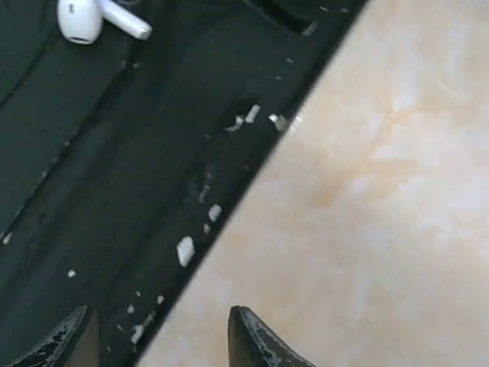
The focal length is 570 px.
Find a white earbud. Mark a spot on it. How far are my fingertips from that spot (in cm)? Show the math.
Where the fingertips would meet: pixel (163, 324), depth ~ 14.9 cm
White earbud: pixel (87, 7), depth ~ 19.4 cm
Ahead = object depth - fingertip depth = 19.4 - 14.9 = 4.5 cm
Right of the fingertips ~ -2.7 cm
Down from the fingertips ~ -10.3 cm
Total distance = sqrt(ahead**2 + right**2 + down**2) = sqrt(4.5**2 + (-2.7)**2 + (-10.3)**2) = 11.6 cm
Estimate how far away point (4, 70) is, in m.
0.197
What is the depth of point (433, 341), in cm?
23.3
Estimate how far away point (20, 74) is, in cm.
19.8
